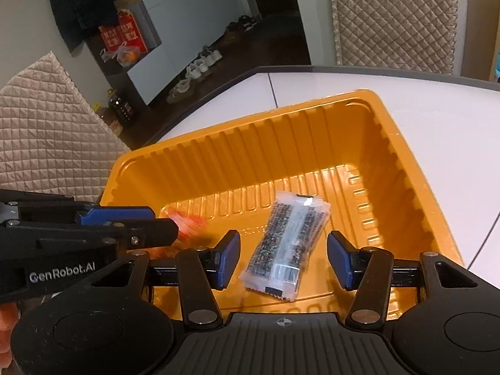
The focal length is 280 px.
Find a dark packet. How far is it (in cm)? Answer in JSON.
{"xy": [288, 240], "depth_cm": 20.3}
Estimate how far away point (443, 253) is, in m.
0.130
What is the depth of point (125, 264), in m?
0.077
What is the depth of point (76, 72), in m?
1.550
